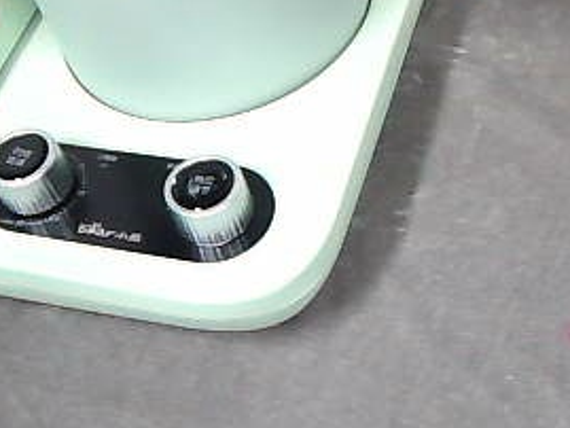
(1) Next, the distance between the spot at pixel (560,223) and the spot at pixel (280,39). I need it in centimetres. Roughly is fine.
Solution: 15
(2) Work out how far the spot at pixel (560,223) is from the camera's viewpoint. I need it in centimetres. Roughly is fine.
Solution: 43
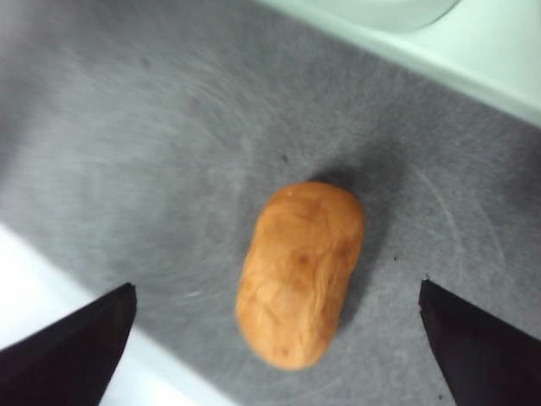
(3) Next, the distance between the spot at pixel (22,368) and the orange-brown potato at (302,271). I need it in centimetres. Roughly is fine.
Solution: 11
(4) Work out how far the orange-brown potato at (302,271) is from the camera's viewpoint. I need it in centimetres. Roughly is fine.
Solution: 17
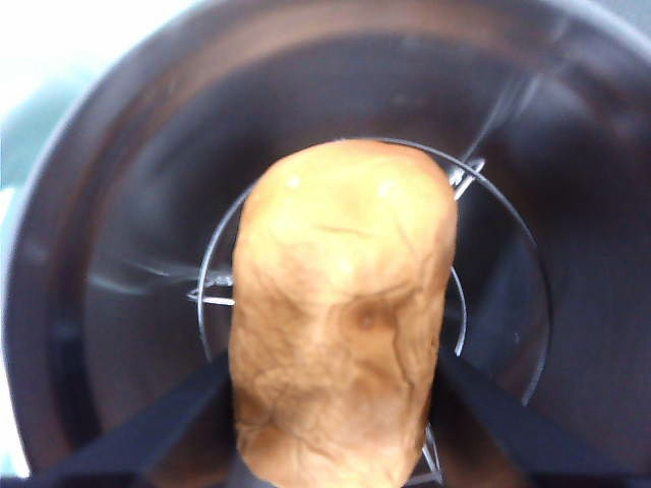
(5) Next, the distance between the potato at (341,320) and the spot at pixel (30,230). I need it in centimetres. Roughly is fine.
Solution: 7
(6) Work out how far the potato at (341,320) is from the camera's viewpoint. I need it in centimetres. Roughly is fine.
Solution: 8
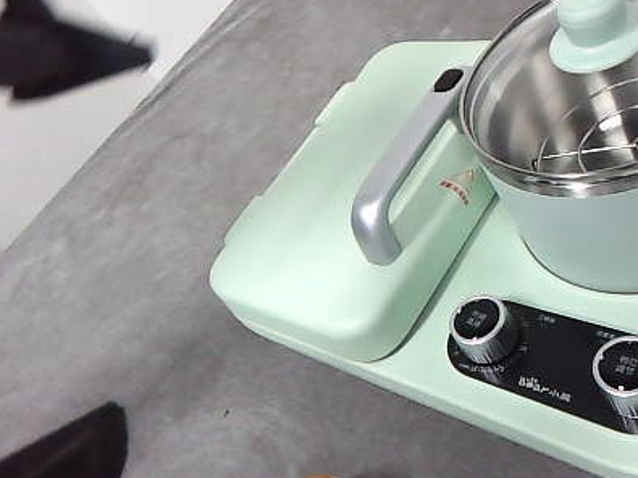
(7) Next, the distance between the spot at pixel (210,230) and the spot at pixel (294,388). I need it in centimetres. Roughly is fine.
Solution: 24
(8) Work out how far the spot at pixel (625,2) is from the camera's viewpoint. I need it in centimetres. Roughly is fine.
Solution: 32
